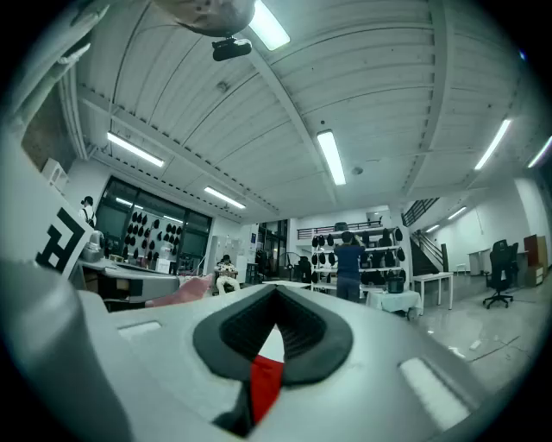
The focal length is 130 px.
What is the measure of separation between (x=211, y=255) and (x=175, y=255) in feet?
3.795

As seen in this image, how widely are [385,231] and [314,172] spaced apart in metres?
1.961

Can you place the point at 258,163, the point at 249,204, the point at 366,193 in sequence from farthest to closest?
the point at 249,204
the point at 366,193
the point at 258,163

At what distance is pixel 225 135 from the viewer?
175.9 centimetres

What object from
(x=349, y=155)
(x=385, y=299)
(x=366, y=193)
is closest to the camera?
(x=385, y=299)

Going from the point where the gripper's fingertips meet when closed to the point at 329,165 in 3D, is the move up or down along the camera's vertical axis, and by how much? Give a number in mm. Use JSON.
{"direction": "up", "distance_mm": 897}

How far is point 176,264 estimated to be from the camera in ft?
11.032

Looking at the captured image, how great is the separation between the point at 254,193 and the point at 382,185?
333.0cm

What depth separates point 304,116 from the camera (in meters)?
1.439

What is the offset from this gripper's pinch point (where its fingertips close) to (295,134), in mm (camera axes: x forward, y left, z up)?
(1611, -306, 1347)

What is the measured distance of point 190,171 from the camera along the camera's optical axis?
2.590 m

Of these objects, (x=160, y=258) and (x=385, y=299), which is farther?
(x=160, y=258)

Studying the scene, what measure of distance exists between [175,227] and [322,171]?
14.332ft

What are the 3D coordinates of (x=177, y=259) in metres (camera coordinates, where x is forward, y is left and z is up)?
(3.422, 3.054, -1.189)

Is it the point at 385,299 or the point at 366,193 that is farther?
the point at 366,193

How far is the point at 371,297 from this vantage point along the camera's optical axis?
162.4 cm

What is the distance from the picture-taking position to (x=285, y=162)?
2.328 meters

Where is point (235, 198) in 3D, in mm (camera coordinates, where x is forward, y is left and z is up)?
(3818, 1190, 674)

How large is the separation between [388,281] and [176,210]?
18.344ft

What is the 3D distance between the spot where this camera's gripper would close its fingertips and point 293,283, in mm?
2652

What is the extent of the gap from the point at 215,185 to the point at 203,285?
2.581 meters

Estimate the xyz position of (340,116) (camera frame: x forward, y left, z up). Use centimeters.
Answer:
(135.7, -86.6, 139.1)

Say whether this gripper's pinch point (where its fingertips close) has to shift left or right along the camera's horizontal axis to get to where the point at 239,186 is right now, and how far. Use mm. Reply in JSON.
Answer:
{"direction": "left", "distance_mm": 871}

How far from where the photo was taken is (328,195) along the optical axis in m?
3.336

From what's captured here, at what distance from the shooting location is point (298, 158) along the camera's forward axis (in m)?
2.193

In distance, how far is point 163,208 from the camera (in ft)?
10.863

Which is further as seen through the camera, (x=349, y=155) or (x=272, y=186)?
(x=272, y=186)
